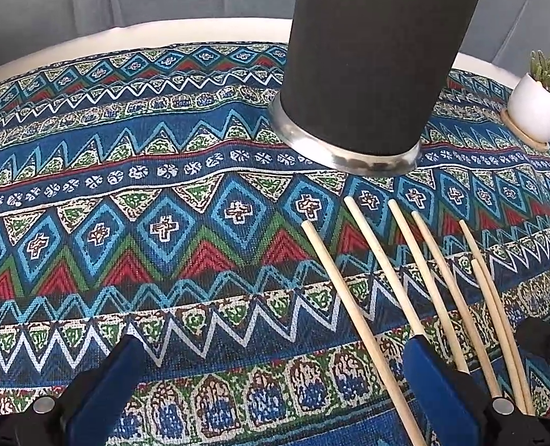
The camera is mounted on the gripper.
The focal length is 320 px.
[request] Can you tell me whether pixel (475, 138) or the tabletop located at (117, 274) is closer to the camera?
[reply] The tabletop located at (117, 274), I think.
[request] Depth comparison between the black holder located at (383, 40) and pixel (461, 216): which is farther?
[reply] Pixel (461, 216) is more distant.
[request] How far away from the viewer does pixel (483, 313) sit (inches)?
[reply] The depth is 5.5 inches.
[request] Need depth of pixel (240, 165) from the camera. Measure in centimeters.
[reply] That's 18.4 centimeters.
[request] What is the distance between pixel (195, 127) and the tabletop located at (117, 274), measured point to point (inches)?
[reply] The distance is about 4.6 inches.
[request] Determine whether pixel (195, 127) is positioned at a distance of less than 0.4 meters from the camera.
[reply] yes
